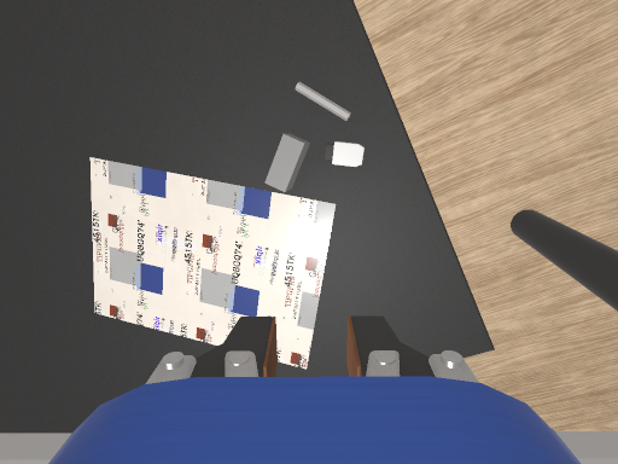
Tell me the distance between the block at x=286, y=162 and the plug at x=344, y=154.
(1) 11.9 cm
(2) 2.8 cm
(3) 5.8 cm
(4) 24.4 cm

(3)

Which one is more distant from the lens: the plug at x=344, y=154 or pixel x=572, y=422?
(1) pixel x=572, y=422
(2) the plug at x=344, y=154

(1)

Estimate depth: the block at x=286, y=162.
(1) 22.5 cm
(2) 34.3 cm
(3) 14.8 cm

(2)

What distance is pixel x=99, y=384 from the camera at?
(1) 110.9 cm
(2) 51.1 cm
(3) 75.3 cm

(2)

